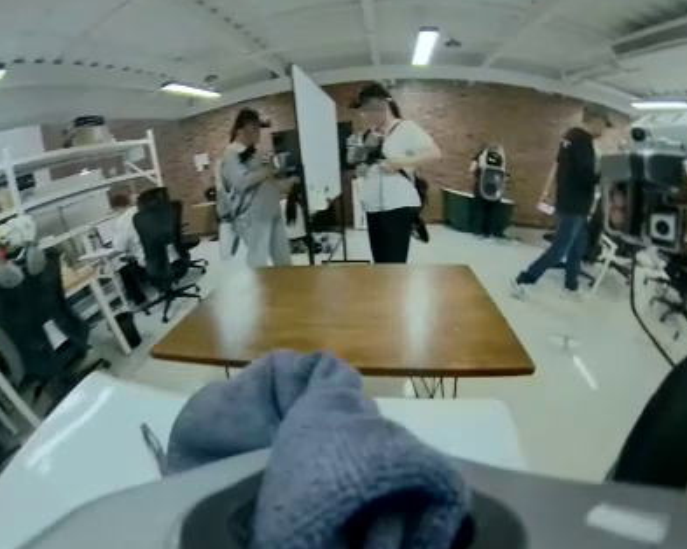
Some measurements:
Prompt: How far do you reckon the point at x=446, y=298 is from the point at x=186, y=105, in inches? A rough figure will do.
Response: about 225 in

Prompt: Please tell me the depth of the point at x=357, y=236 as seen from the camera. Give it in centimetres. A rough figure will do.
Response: about 403 cm

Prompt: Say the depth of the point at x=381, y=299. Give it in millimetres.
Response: about 798 mm

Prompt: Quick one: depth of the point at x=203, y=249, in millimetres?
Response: about 4111 mm

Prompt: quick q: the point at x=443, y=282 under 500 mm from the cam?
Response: no

